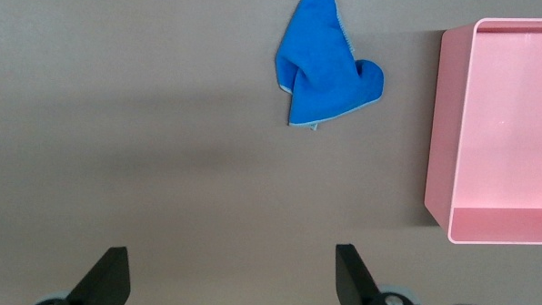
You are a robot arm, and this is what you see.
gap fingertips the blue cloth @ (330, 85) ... 409 millimeters.
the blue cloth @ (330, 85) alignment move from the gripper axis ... Right by 127 millimeters, up by 73 millimeters.
